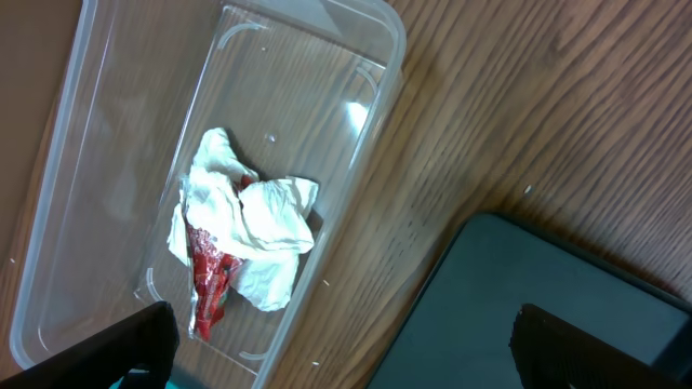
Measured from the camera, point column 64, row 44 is 33.1 centimetres away.
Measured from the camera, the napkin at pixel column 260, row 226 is 25.9 centimetres away.
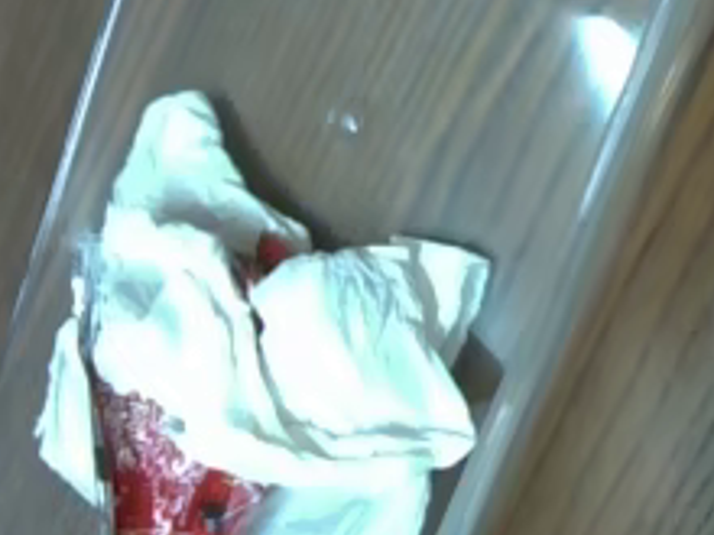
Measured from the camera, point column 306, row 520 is 29.5 centimetres away.
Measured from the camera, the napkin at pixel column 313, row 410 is 26.9 centimetres away.
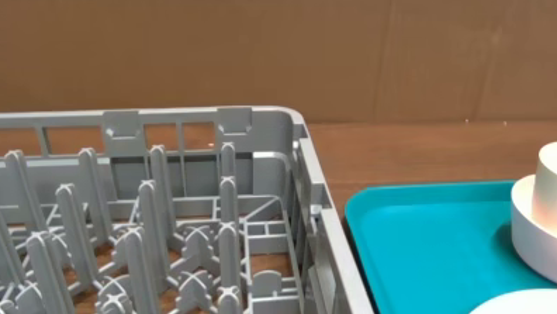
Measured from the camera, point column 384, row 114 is 63.0 centimetres away.
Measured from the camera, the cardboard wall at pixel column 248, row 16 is 55.9 centimetres away.
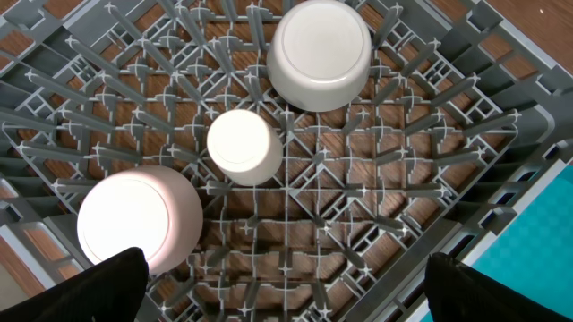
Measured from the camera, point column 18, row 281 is 35.6 centimetres away.
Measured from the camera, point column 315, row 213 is 35.4 centimetres away.
